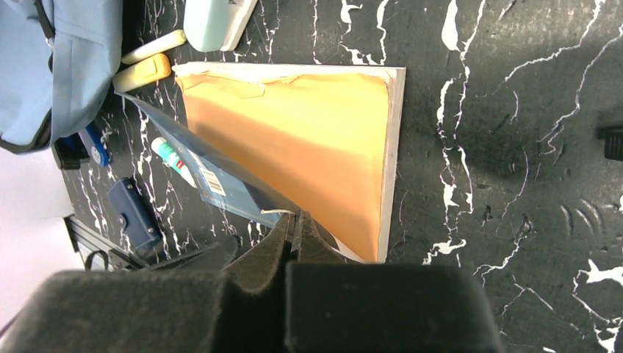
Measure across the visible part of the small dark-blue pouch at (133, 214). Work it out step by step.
Actual size ≈ 11.2 cm
Edge pixels: (116, 181), (151, 248)
Apparent size = √((151 − 116)² + (248 − 181)²) = 76 px
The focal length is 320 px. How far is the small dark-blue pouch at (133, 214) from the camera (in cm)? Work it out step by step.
Depth = focal length × actual size ÷ apparent size = 320 × 11.2 ÷ 76 = 47.2 cm
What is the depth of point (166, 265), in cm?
47.5
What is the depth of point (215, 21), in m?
0.238
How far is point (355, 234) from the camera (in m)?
0.244
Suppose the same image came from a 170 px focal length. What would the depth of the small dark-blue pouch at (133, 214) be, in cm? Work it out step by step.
Depth = focal length × actual size ÷ apparent size = 170 × 11.2 ÷ 76 = 25.1 cm
